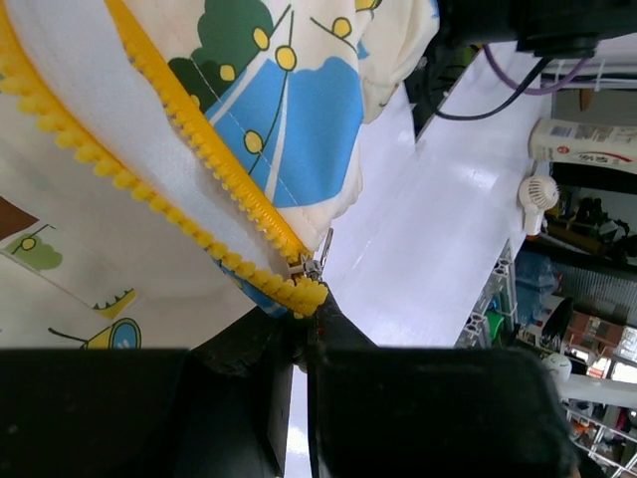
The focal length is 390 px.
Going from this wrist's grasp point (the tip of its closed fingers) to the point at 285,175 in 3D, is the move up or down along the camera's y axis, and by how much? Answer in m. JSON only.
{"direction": "up", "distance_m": 0.036}

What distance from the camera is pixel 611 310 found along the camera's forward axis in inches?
153.83

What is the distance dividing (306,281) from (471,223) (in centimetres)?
50.2

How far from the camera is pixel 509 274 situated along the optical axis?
0.71 metres

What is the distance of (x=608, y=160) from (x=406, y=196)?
41.2cm

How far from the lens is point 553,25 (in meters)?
0.28

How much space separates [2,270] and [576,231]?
190.99 inches

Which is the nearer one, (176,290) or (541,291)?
(176,290)

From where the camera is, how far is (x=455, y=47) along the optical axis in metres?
0.37

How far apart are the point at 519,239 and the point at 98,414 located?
0.86 meters

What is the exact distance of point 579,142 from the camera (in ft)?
2.00

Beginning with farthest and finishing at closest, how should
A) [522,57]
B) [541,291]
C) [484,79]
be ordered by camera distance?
[541,291], [522,57], [484,79]

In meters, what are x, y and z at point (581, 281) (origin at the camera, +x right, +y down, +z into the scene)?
(2.618, 0.386, 3.848)

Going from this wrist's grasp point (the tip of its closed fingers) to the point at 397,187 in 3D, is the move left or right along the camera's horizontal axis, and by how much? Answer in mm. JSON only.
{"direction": "right", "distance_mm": 83}

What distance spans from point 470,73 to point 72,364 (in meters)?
0.49

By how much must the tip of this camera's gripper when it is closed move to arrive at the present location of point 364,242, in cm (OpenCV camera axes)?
(4.9, -1.7, 21.3)

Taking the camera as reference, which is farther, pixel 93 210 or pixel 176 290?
pixel 176 290

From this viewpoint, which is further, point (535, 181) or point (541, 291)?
point (541, 291)

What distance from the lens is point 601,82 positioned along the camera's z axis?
57.6 cm

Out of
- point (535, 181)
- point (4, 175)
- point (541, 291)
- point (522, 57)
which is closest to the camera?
point (4, 175)

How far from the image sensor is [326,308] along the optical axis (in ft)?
0.35

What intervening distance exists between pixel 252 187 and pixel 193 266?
0.370ft

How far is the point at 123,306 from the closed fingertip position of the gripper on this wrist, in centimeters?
9.7

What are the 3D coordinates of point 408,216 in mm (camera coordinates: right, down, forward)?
(95, -27, 413)

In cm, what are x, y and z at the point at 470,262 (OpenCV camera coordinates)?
(23.1, 3.0, 59.4)

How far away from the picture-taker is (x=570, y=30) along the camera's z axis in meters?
0.28

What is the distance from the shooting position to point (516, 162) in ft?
2.11
